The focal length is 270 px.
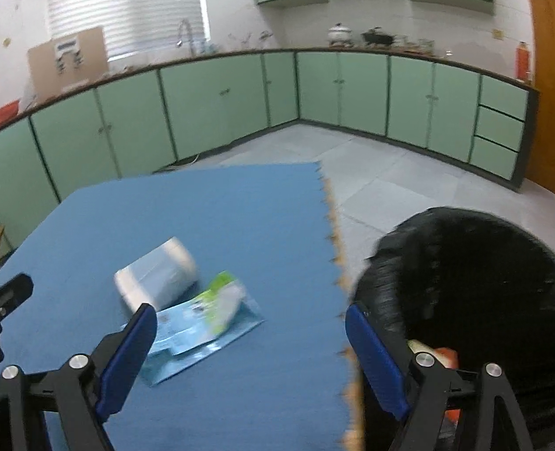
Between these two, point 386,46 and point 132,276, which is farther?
point 386,46

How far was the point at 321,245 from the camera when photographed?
0.999ft

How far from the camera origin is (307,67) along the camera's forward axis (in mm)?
2220

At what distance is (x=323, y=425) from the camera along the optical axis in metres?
0.149

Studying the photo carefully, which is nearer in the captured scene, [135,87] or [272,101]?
[135,87]

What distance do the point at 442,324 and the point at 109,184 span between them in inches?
27.66

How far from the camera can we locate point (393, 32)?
1.894 metres

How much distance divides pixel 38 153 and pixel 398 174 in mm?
2200

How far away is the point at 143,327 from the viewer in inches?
3.57

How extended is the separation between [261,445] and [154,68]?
1886 millimetres

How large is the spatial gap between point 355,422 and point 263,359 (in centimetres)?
9.0

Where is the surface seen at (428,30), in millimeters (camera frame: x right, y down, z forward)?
(1399, -1723, 1653)

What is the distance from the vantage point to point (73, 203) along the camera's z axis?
460mm

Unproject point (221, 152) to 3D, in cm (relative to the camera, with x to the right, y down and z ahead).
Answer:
(-44.3, -58.6, 207.7)

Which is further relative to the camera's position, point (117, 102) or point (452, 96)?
point (452, 96)

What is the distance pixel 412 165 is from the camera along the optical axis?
1.717 meters

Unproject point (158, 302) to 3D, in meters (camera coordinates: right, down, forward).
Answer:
(-0.104, 0.068, 0.216)

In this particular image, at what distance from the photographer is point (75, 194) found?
1.633 feet

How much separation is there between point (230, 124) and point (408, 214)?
148.7cm

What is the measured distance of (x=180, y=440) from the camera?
139 mm

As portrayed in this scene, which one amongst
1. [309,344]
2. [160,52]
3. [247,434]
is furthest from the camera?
[160,52]

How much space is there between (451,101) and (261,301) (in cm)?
204.5

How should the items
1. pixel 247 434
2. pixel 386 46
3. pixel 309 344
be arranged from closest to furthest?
pixel 247 434 < pixel 309 344 < pixel 386 46
